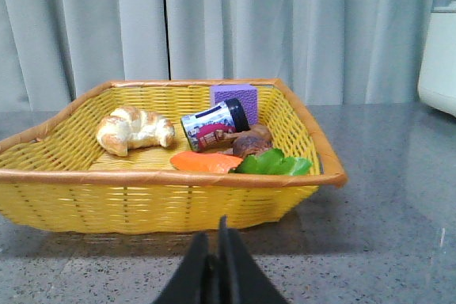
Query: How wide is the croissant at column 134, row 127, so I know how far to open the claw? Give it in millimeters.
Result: 54 millimeters.
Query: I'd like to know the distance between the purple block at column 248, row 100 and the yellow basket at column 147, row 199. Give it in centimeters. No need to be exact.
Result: 29 centimeters.
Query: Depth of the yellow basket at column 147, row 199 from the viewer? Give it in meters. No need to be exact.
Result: 0.27 meters.
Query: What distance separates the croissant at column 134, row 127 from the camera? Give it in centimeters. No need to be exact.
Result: 50 centimeters.
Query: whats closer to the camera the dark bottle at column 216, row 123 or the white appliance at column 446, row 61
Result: The dark bottle.
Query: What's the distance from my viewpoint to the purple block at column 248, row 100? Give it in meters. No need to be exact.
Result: 0.53 meters.
